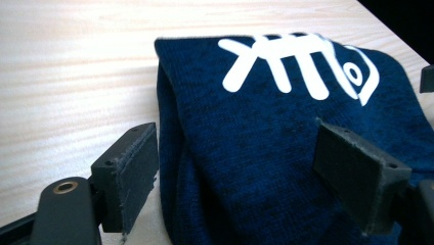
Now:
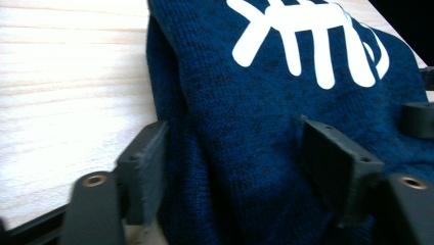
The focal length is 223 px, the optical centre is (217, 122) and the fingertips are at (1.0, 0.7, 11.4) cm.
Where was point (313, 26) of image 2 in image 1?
[296, 52]
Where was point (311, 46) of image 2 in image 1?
[297, 67]
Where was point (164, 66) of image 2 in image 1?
[169, 101]
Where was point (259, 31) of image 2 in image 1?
[247, 61]
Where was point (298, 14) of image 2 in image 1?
[281, 45]
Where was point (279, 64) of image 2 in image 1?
[268, 85]
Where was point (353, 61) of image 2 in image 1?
[340, 78]
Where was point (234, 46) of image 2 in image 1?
[225, 76]
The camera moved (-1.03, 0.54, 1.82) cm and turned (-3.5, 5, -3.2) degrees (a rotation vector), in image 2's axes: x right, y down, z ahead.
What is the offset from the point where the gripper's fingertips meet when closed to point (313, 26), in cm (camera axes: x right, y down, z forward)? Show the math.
Same point in image 1: (296, 52)
Lens distortion: small
With the camera's turn undone = (296, 52) rotated by (3.5, -5, 3.2) degrees = (280, 43)
Disparity in x = 280 - 313 = -33 px
Pixels from centre = 280 - 217 = 63 px
Depth = (focal length * move right - pixels from centre * move ahead) / disparity = (223 * (-1.03) - 63 * 1.82) / (-33) = (-229.69 - 114.66) / (-33) = -344.35 / (-33) = 10.4 cm
Right of the camera = (x - centre x) * depth / focal length = (313 - 217) * 10.4 / 223 = 4.5 cm
Down from the camera = (y - centre y) * depth / focal length = (26 - 122) * 10.4 / 223 = -4.5 cm
Offset = (right, down, depth) - fingertips = (4.5, -4.5, 10.4) - (1.0, 0.7, 11.4) = (3.5, -5.2, -1.0) cm
Would closing now pinch that exact spot? no
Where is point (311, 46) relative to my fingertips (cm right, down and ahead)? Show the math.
Same point in image 1: (297, 67)
Lens distortion: small
With the camera's turn undone = (297, 67) rotated by (3.5, -5, 3.2) degrees = (280, 58)
Disparity in x = 280 - 311 = -31 px
Pixels from centre = 280 - 217 = 63 px
Depth = (focal length * move right - pixels from centre * move ahead) / disparity = (223 * (-1.03) - 63 * 1.82) / (-31) = (-229.69 - 114.66) / (-31) = -344.35 / (-31) = 11.1 cm
Right of the camera = (x - centre x) * depth / focal length = (311 - 217) * 11.1 / 223 = 4.7 cm
Down from the camera = (y - centre y) * depth / focal length = (46 - 122) * 11.1 / 223 = -3.8 cm
Offset = (right, down, depth) - fingertips = (4.7, -3.8, 11.1) - (1.0, 0.7, 11.4) = (3.7, -4.5, -0.3) cm
Would closing now pinch that exact spot? no
